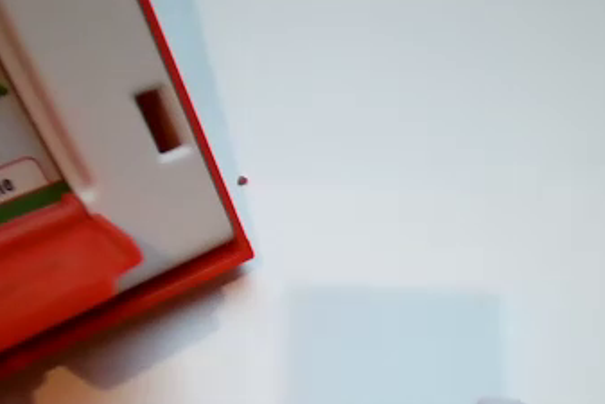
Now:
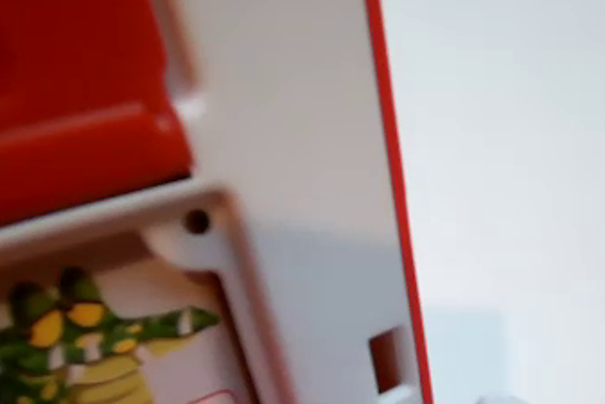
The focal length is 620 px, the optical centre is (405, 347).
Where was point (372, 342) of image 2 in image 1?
[138, 98]
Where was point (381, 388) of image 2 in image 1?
[161, 148]
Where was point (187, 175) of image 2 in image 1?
out of view
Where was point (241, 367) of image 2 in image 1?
[39, 137]
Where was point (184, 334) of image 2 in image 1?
out of view
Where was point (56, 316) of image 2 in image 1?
out of view
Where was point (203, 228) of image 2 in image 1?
out of view
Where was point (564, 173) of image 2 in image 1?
[372, 8]
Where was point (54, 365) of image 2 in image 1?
out of view
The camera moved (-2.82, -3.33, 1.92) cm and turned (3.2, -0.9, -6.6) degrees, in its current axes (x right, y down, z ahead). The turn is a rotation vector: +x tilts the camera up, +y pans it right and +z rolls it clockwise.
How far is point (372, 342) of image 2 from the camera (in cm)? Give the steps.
Same point in image 1: (138, 98)
Lens distortion: small
With the camera's turn undone = (138, 98) rotated by (-3.2, 0.9, 6.6) degrees = (183, 111)
Disparity in y = 111 - 342 = -231 px
Pixels from centre = 111 - 347 = -236 px
Depth = (focal length * move down - pixels from centre * move ahead) / disparity = (620 * (-3.33) - (-236) * 1.92) / (-231) = (-2064.6 - (-453.12)) / (-231) = -1611.48 / (-231) = 7.0 cm
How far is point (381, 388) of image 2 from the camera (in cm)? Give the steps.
Same point in image 1: (161, 148)
Lens distortion: small
With the camera's turn undone = (161, 148) rotated by (-3.2, 0.9, 6.6) degrees = (198, 161)
Disparity in y = 161 - 388 = -227 px
Pixels from centre = 161 - 347 = -186 px
Depth = (focal length * move down - pixels from centre * move ahead) / disparity = (620 * (-3.33) - (-186) * 1.92) / (-227) = (-2064.6 - (-357.12)) / (-227) = -1707.48 / (-227) = 7.5 cm
